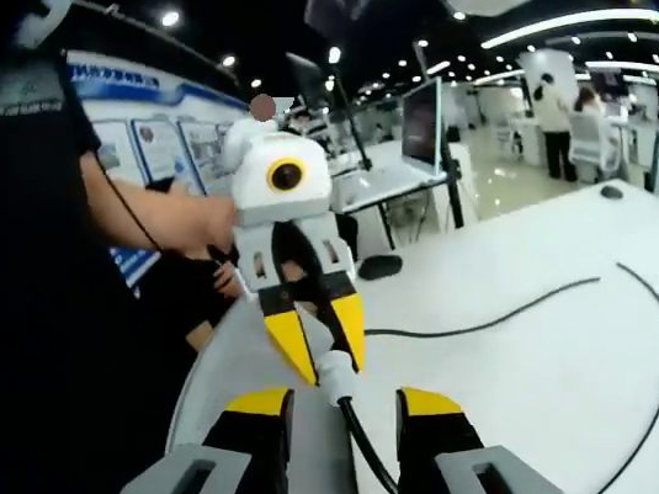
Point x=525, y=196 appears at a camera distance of 225 centimeters.
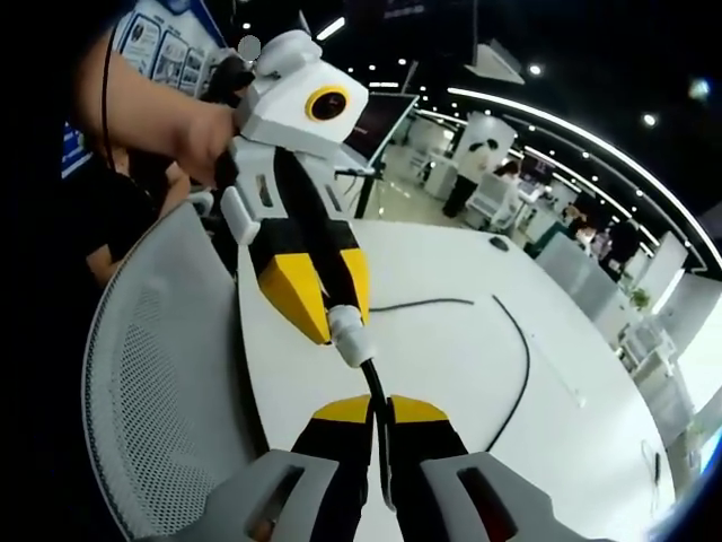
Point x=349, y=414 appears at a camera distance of 8 centimeters.
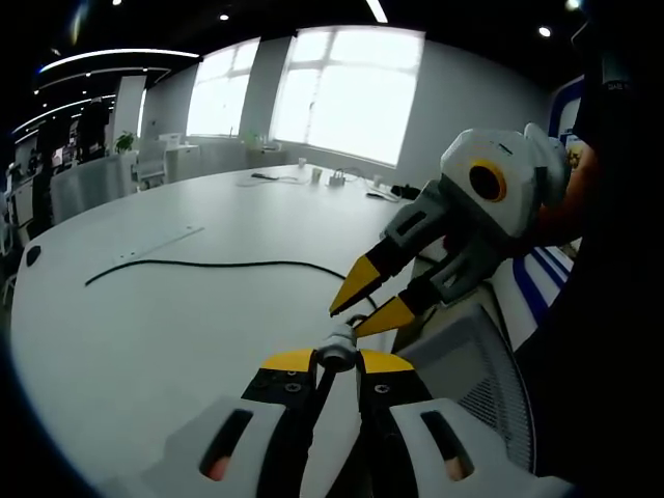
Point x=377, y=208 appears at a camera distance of 114 centimeters.
